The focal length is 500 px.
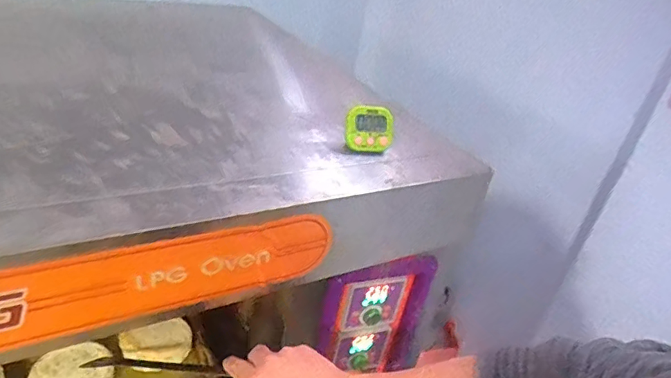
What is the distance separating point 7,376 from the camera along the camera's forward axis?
697 mm

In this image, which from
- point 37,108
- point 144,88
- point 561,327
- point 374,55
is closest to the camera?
point 37,108

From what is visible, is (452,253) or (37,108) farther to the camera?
(452,253)

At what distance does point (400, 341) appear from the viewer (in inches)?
32.35

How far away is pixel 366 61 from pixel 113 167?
3.478ft

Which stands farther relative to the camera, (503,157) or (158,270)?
(503,157)

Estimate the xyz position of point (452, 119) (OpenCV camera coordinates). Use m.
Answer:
(0.274, -0.163, 1.180)

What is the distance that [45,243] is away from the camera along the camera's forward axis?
1.401 feet

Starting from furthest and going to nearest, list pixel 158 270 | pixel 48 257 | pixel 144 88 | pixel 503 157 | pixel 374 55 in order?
pixel 374 55, pixel 503 157, pixel 144 88, pixel 158 270, pixel 48 257

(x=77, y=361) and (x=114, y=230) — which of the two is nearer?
(x=114, y=230)

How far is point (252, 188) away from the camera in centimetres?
55.2

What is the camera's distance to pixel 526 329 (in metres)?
1.340

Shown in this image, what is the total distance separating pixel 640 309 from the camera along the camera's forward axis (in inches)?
41.26

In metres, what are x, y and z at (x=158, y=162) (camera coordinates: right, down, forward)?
(-0.198, -0.030, 0.561)

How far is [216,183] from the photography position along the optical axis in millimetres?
550

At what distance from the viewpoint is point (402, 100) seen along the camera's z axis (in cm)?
137.6

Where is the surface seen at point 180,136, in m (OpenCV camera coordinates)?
(-0.190, -0.065, 0.617)

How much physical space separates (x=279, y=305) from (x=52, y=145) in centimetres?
36.4

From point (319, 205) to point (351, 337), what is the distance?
315 millimetres

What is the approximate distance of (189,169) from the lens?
1.846 feet

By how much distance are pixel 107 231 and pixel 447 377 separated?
34.3 cm

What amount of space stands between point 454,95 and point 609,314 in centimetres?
59.4

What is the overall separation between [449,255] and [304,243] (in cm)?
83.3
